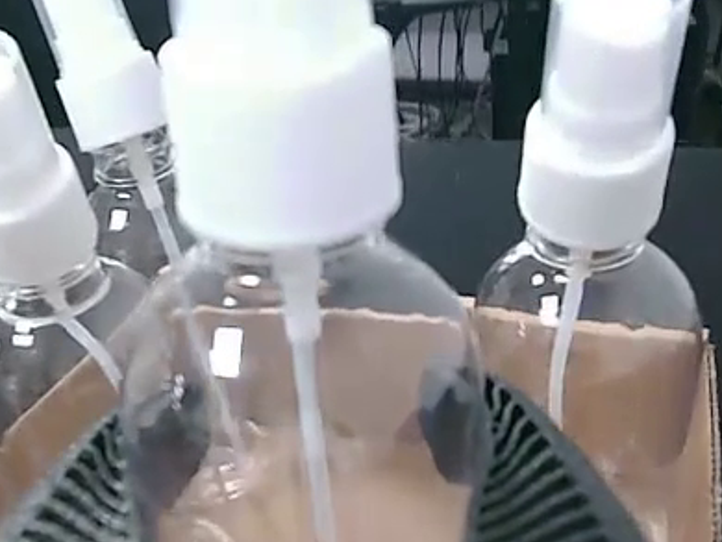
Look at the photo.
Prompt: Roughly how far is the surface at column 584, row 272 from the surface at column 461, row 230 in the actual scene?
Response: 18 centimetres

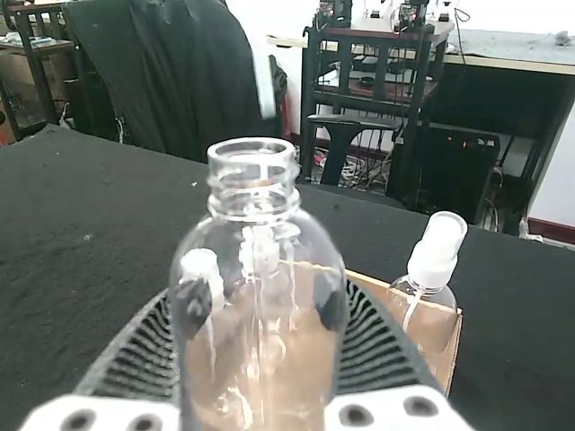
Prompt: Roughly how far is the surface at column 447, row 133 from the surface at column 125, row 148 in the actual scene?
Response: 135 centimetres

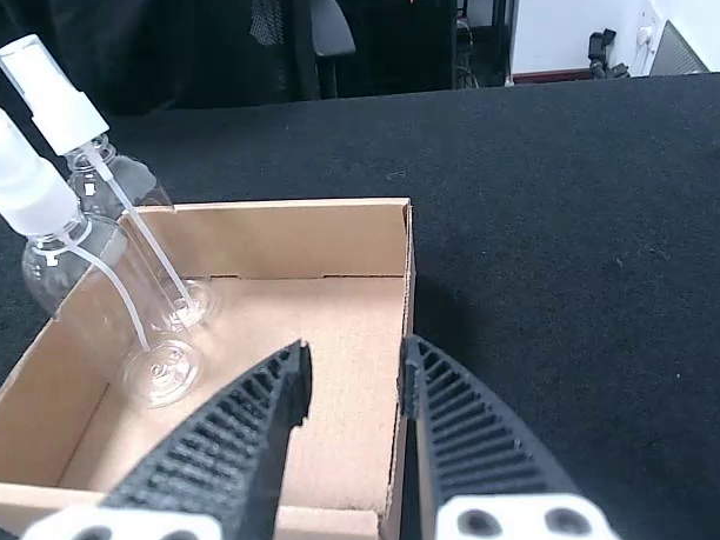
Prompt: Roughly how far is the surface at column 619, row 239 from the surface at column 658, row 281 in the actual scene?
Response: 4 centimetres

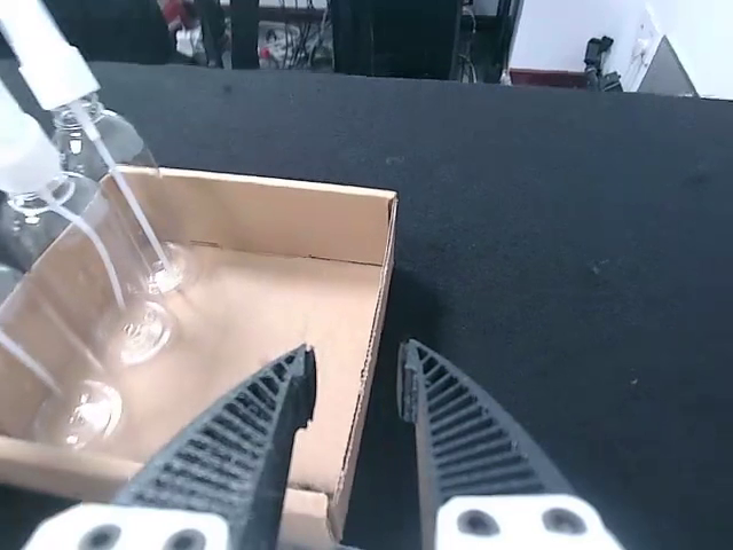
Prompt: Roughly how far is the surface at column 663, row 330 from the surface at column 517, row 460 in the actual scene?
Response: 25 centimetres

